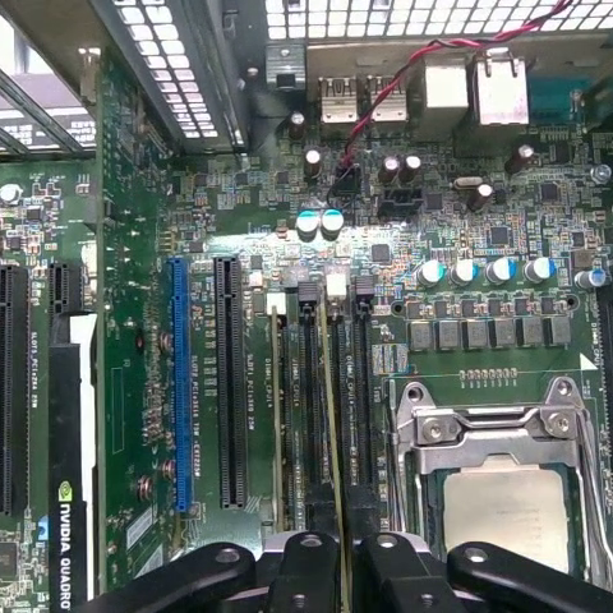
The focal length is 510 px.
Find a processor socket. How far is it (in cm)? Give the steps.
Location: (501, 505)
Edges: (445, 498), (567, 518)
Size in pixels = √((567 - 445)² + (518 - 498)²) = 124 px
True size ≈ 4.4 cm
Distance = focal length · true size / size in pixels = 510 · 4.4 / 124 = 18.1 cm
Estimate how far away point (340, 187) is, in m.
0.190
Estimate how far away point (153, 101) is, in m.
0.154
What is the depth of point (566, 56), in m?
0.172
